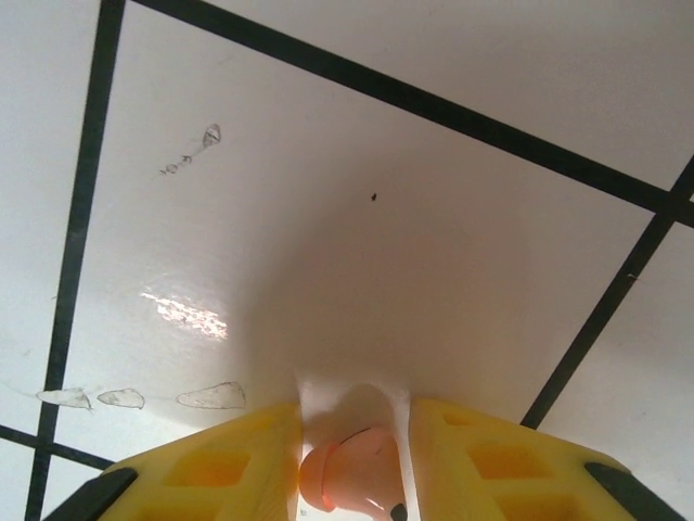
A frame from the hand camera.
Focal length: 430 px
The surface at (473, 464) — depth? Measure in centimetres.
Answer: 6.4cm.
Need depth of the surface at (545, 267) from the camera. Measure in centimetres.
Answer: 7.9cm.
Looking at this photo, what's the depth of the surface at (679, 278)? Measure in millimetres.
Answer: 78mm.
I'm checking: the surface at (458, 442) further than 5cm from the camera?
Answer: Yes.
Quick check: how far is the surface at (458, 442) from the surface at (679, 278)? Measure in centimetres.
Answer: 5.1cm.
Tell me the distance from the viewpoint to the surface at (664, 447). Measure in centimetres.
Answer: 9.1cm.
